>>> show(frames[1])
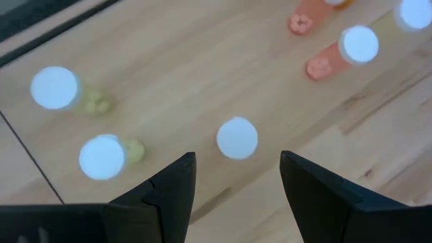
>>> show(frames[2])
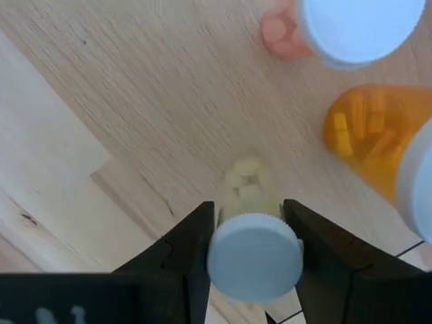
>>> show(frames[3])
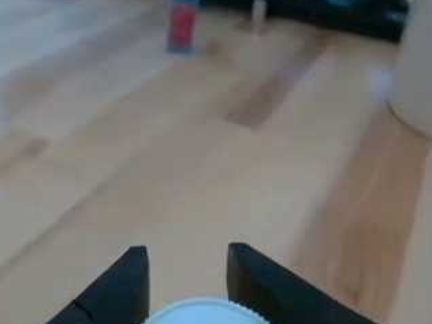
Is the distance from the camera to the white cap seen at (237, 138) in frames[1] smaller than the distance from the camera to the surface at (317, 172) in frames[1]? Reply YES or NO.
NO.
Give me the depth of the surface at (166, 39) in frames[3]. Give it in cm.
The depth is 38.3 cm.
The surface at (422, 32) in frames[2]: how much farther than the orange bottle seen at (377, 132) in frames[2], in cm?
About 2.5 cm.
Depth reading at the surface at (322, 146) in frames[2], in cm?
14.5 cm or so.
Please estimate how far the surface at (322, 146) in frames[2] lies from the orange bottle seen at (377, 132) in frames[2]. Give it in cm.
Around 4.0 cm.
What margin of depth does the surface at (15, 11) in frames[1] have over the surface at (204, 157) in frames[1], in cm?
About 28.6 cm further away.
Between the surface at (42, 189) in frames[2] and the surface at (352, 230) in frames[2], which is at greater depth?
Farther: the surface at (42, 189) in frames[2]
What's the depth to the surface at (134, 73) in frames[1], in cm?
I'd say 19.4 cm.
